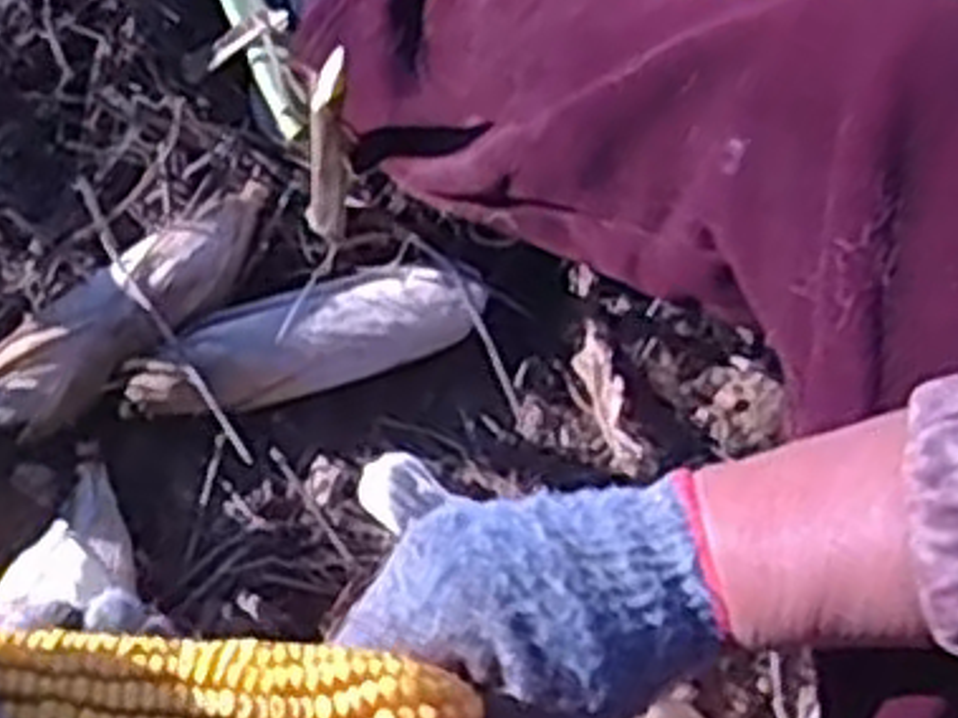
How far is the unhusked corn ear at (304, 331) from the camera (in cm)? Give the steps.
Edges: (124, 396), (482, 285)
Real size ≈ 23.6 cm
Apparent size = √((482 − 124)² + (396 − 285)²) = 375 px
Focal length ≈ 1410 px
Distance from the camera = focal length × real size ÷ apparent size = 1410 × 23.6 ÷ 375 = 88.7 cm
